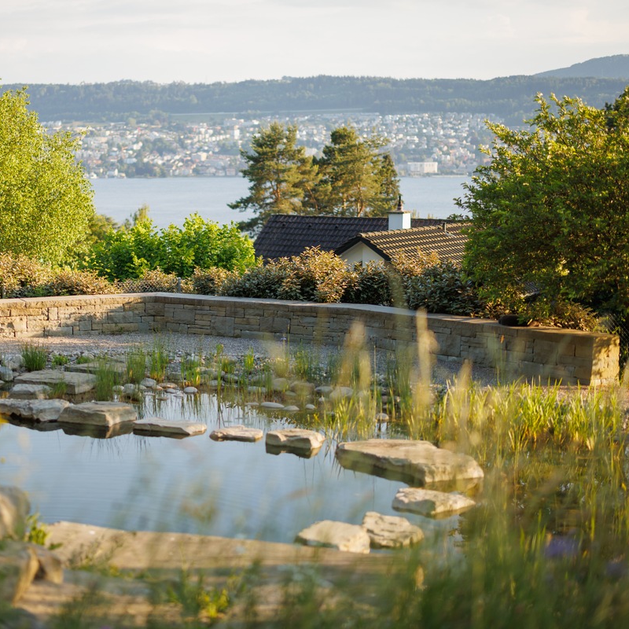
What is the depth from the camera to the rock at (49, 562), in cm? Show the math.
Edges: (46, 548), (46, 581)
Physical size across the line of sight ≈ 13.1 cm
Size in the image = 581 − 548 = 33 px
Focal length ≈ 880 px
Depth = focal length × physical size ÷ size in the image = 880 × 13.1 ÷ 33 = 349.3 cm
